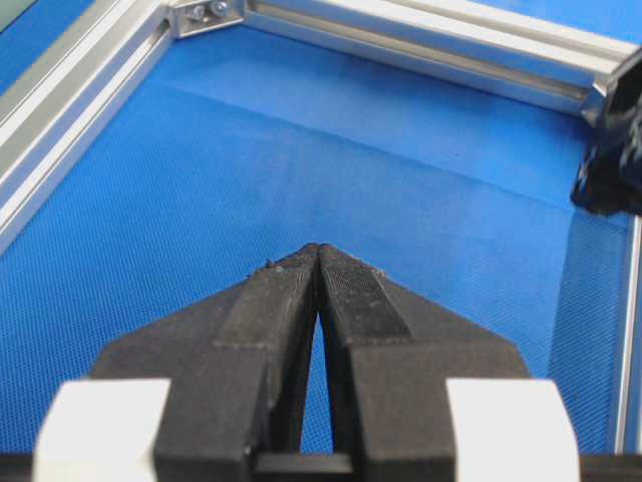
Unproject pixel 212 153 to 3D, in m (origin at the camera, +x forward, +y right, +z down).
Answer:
(0.271, -0.041, -0.036)

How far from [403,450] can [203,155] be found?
22.4 cm

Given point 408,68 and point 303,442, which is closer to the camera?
point 303,442

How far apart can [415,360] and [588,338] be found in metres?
0.181

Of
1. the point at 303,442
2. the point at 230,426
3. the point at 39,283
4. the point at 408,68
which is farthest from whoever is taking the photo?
the point at 408,68

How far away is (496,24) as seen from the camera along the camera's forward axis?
281 millimetres

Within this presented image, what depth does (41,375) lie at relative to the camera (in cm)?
20.9

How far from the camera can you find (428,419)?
63 millimetres

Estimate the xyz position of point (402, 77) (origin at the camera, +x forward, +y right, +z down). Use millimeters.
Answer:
(306, 44, -76)

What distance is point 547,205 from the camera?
10.36 inches

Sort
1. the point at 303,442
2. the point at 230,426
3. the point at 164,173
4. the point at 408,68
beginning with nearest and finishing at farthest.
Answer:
the point at 230,426 < the point at 303,442 < the point at 164,173 < the point at 408,68

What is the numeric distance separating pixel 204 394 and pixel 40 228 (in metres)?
0.200

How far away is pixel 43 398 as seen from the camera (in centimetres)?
20.5

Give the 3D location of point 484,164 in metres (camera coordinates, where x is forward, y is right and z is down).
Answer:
(0.275, 0.075, -0.031)

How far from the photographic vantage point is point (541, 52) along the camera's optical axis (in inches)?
10.74

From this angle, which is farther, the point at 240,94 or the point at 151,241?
the point at 240,94

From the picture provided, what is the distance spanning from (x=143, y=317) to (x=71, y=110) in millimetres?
93

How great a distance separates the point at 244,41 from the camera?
31.5cm

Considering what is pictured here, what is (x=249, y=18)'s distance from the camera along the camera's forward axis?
31.3cm

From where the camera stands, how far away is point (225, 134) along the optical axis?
0.913ft

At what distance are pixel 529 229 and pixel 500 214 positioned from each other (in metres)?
0.013

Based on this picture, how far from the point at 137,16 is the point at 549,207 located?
19.6 cm
